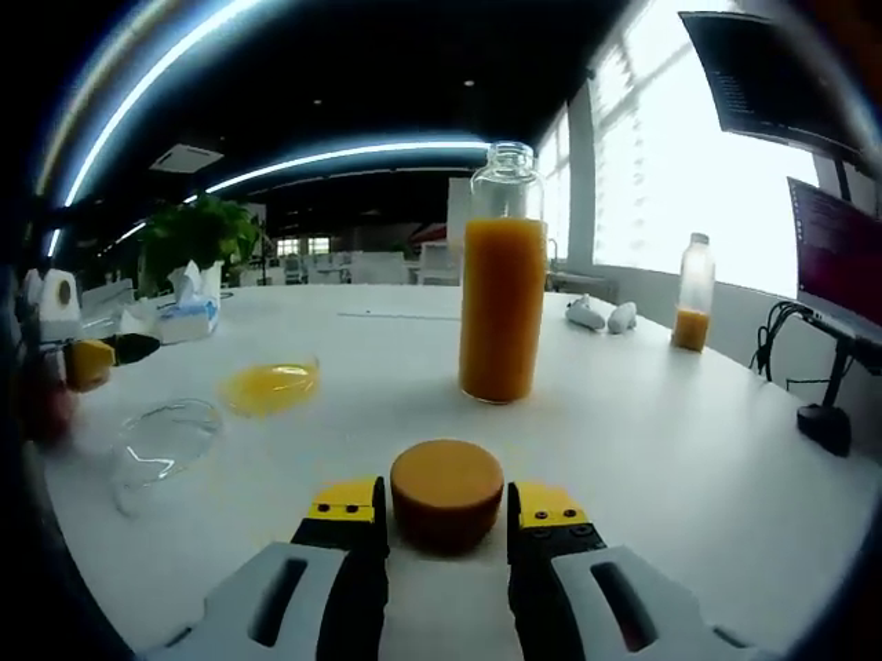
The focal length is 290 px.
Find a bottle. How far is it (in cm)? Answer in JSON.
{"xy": [503, 241], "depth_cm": 20.1}
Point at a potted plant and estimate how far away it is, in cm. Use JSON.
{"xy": [225, 227], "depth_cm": 47.1}
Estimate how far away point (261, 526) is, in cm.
9.2
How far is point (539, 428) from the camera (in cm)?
19.3
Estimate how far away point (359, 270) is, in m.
2.69
